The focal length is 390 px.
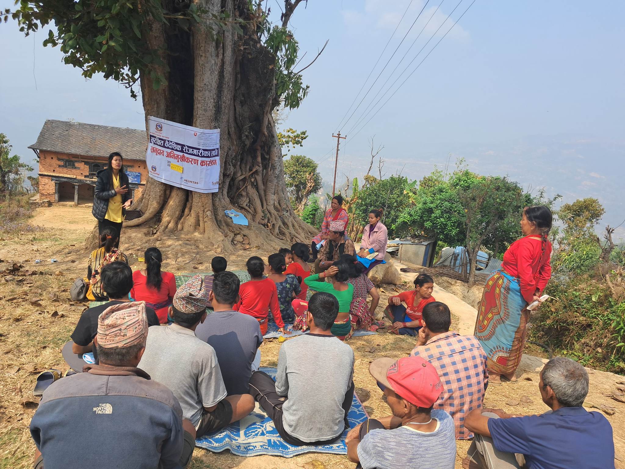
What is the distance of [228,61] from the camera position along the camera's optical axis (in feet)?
31.1

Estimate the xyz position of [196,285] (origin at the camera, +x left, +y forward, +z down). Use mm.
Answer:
(918, 3107, 404)

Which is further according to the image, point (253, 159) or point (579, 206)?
point (579, 206)

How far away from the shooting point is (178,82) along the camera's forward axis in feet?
32.7

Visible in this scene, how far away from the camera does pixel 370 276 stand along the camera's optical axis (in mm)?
9219

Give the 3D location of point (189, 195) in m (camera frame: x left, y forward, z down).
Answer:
(3.02, 9.58, -0.96)

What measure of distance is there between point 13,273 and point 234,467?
20.6 feet

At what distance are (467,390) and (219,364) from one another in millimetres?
2061

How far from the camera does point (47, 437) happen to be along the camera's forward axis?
5.78ft

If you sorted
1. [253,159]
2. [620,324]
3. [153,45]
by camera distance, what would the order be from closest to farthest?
1. [620,324]
2. [153,45]
3. [253,159]

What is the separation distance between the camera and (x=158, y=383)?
198 cm

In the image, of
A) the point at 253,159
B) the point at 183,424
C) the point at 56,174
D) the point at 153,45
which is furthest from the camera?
the point at 56,174

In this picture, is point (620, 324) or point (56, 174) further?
point (56, 174)

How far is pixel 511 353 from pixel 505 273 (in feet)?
3.10

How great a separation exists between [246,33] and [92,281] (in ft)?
25.8

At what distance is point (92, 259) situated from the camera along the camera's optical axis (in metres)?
6.19

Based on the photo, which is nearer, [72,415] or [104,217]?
[72,415]

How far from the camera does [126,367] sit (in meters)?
1.94

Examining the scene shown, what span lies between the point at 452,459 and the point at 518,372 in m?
3.45

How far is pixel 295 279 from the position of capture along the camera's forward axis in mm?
5723

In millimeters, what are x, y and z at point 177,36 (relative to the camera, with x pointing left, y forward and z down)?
(3342, 9656, -4887)

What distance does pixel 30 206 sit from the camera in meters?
24.1

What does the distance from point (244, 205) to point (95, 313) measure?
8.13 m
